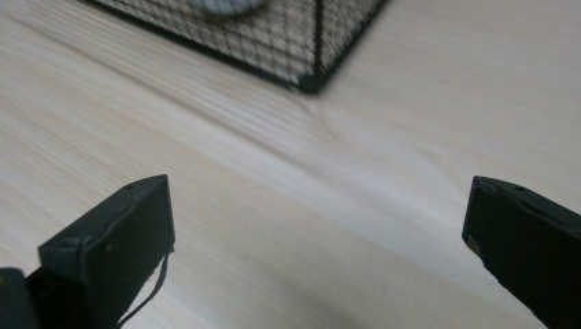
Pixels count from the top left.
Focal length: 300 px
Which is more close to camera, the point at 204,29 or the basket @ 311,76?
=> Should be the basket @ 311,76.
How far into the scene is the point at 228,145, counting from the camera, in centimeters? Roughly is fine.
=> It's roughly 20cm from the lens.
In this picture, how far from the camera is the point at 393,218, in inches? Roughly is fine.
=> Maybe 7in.
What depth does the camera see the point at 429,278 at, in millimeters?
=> The point at 429,278 sits about 151mm away.
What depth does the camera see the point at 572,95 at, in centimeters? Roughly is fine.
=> The camera is 20cm from the point at 572,95.
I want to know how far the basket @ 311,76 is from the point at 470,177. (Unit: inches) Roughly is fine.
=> That's roughly 5in.
